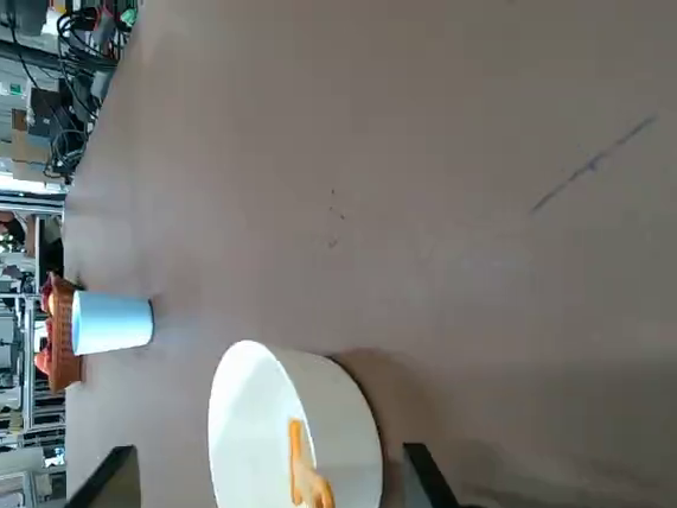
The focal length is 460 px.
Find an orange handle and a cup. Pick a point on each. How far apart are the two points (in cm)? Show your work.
Orange handle: pixel (310, 487), depth ≈ 19.0 cm
Cup: pixel (106, 321), depth ≈ 51.9 cm
Gap across the image ≈ 22.8 cm
Depth gap = 51.9 - 19.0 = 32.9 cm
Distance = sqrt(gap across the image^2 + depth gap^2) = sqrt(22.8^2 + 32.9^2) = 40.0 cm
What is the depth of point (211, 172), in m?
0.40
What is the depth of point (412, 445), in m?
0.13
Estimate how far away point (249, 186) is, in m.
0.34
